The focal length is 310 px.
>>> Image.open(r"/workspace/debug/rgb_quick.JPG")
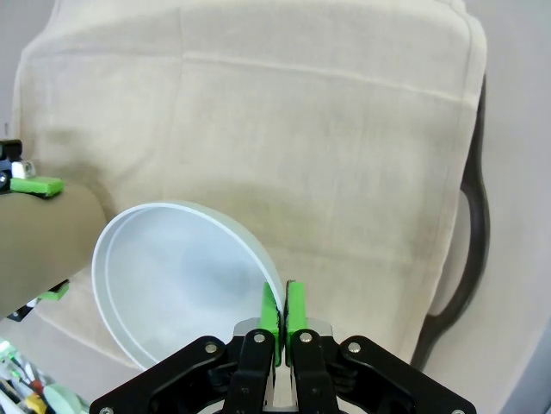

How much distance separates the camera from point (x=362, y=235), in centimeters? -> 19.4 cm.
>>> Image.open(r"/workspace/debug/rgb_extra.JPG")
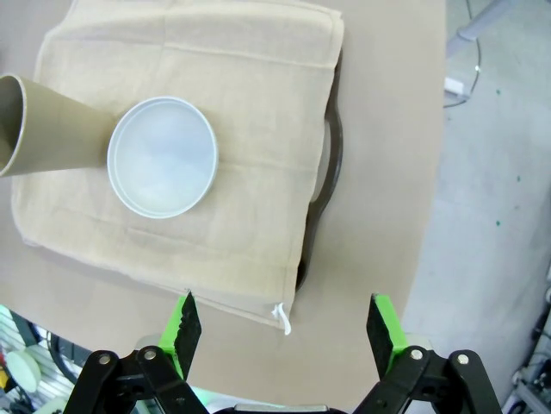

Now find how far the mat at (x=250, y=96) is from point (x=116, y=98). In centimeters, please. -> roughly 16.2 cm
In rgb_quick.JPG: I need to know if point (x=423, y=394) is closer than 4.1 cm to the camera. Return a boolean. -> false
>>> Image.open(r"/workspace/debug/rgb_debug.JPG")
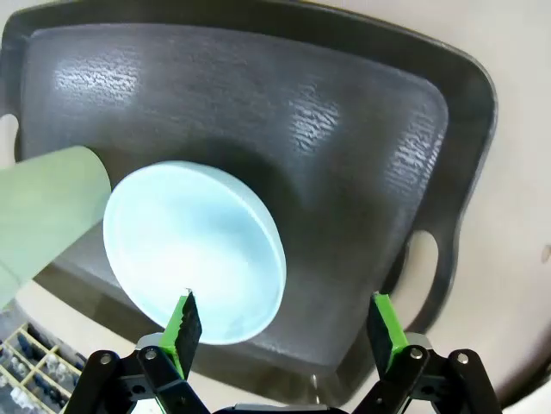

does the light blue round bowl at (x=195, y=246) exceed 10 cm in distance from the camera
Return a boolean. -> true
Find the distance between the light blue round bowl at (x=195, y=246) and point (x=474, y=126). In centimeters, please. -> My estimate is 16.1 cm.
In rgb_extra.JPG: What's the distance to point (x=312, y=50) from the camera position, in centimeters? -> Its depth is about 29.0 cm.
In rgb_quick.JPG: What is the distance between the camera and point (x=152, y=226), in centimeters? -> The depth is 15.9 cm.
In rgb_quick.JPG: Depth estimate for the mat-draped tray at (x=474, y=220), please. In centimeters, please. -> 16.0 cm, roughly.
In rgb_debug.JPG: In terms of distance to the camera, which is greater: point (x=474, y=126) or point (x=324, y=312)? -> Point (x=324, y=312) lies farther out.
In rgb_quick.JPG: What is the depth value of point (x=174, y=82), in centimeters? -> Roughly 19.9 cm.
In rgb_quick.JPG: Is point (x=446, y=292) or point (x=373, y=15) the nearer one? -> Point (x=373, y=15), it seems.
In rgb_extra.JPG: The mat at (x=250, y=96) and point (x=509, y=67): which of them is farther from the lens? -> Point (x=509, y=67), I'd say.
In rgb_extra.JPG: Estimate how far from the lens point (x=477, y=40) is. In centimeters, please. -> That's 108.2 cm.
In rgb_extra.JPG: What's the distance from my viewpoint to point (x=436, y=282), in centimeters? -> The camera is 122.2 cm from point (x=436, y=282).
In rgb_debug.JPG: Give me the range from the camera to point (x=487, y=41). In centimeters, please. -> I'd say 13.0 cm.
